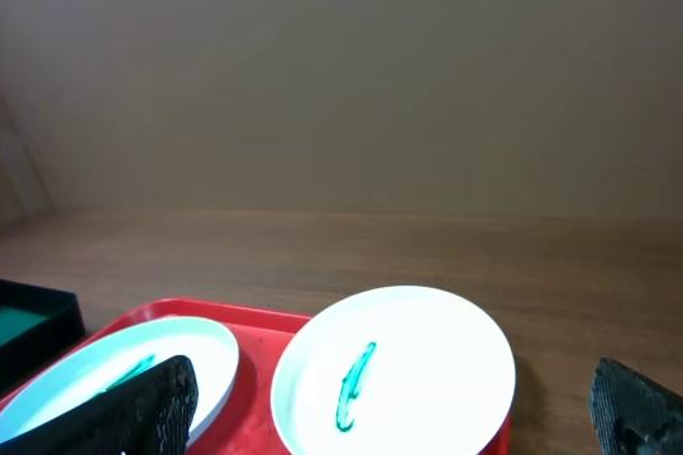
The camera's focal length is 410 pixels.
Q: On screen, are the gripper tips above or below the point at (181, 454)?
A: above
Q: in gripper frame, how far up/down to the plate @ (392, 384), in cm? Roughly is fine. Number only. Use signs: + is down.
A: 18
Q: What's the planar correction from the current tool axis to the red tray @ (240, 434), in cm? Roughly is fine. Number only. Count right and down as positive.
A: [-12, 20]
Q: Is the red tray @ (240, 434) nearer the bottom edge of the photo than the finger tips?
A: yes
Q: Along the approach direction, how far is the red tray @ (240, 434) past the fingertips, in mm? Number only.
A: 140
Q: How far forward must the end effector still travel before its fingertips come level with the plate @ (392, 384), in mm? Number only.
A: 170
